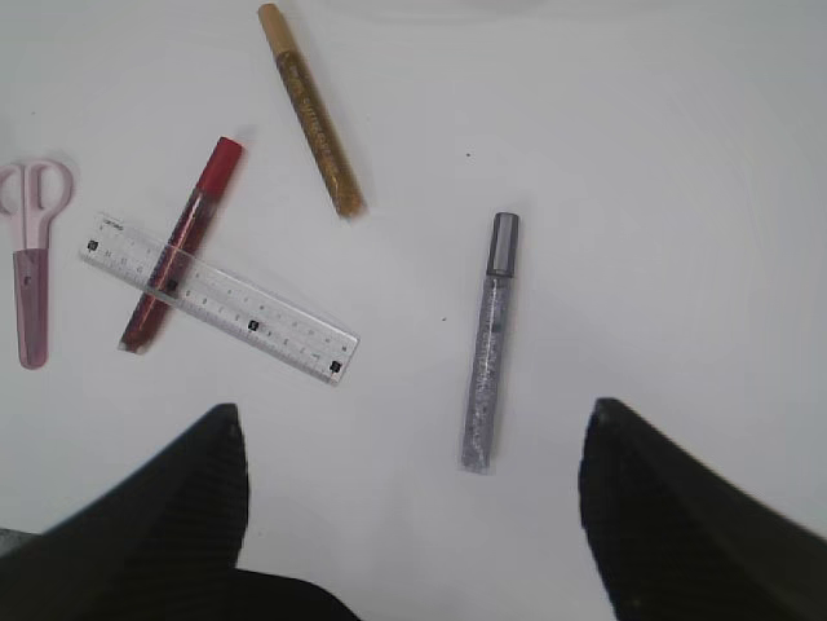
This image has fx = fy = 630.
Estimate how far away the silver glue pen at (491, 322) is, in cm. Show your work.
Real span ≈ 12.9 cm
Endpoints: (474, 472), (505, 213)
Apparent span = √((505 - 474)² + (472 - 213)²) = 261 px
Depth = focal length · real span / apparent span = 630 · 12.9 / 261 = 31.1 cm
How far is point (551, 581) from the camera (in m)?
0.308
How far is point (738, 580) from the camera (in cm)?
6.7
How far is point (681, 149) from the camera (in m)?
0.316
